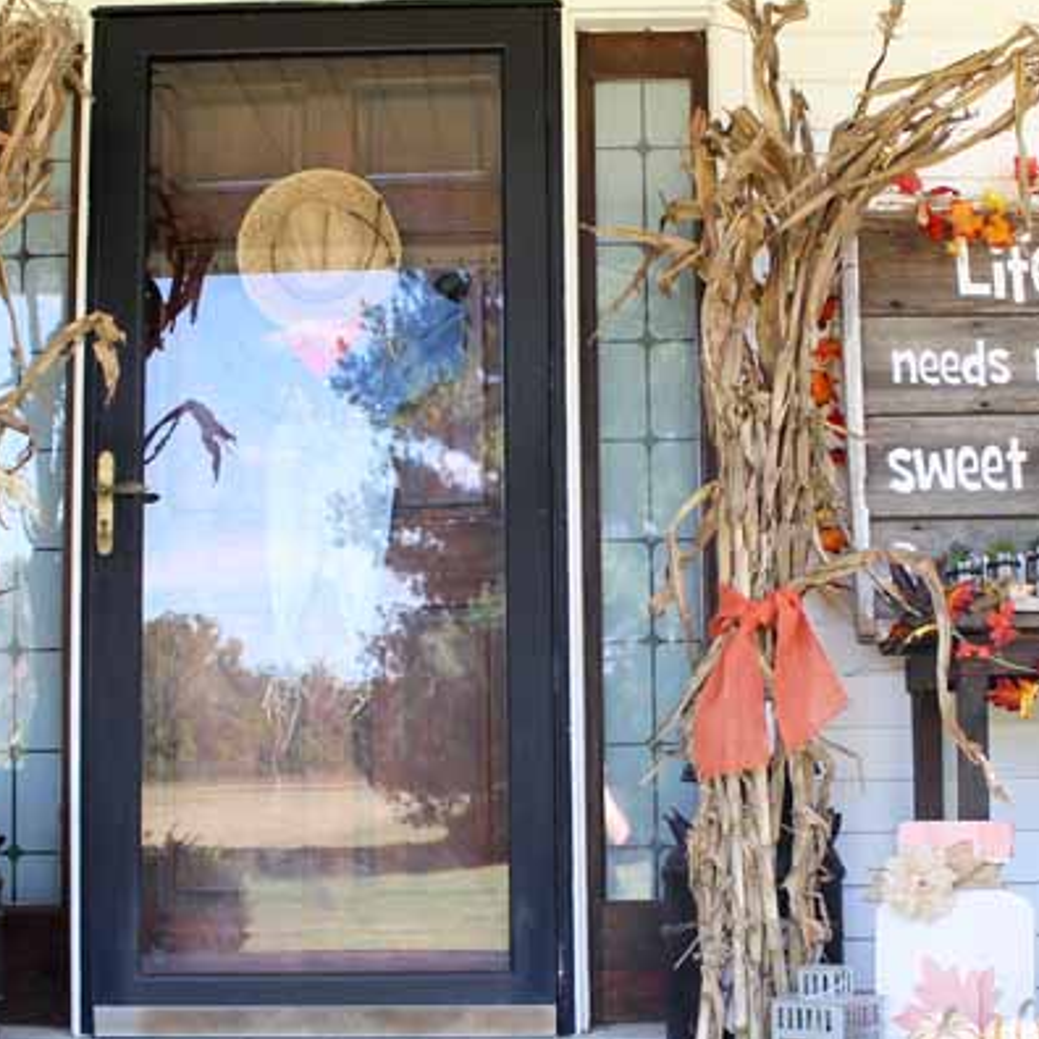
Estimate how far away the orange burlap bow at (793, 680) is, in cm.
356.1
